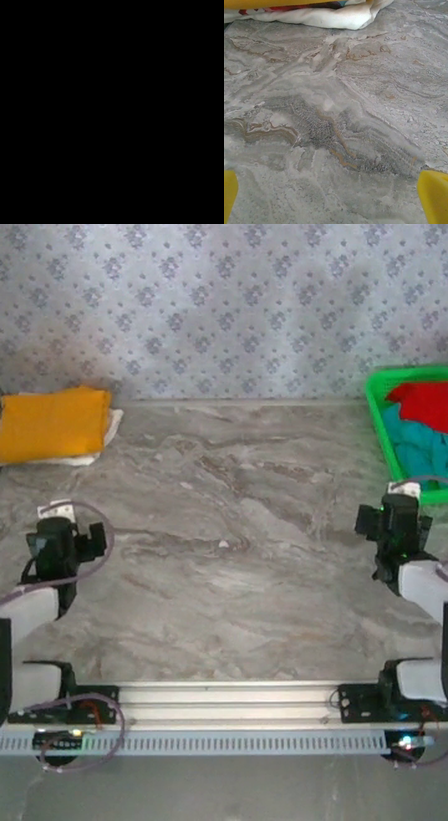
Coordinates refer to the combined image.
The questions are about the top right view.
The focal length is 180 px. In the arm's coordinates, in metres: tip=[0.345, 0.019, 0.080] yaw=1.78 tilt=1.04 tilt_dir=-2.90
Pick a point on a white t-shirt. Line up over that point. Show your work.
White t-shirt: pixel (313, 16)
Where the gripper would land: (330, 200)
Error right in the picture ~ -0.020 m
Error up in the picture ~ 0.225 m
Picture right, in the arm's axes = (cos(yaw), sin(yaw)) = (cos(1.78), sin(1.78)) = (-0.208, 0.978)
Picture up, in the arm's axes = (-sin(yaw), cos(yaw)) = (-0.978, -0.208)
Move = error right * picture right + error up * picture up = -0.020 * (-0.208, 0.978) + 0.225 * (-0.978, -0.208) = (-0.216, -0.066) m
Goal = tip + move = (0.345, 0.019) + (-0.216, -0.066) = (0.129, -0.047) m
Distance to move = sqrt((-0.216)**2 + (-0.066)**2) = 0.226 m
Lined up before the move (within 0.02 m)? 0.226 >= 0.02, so no
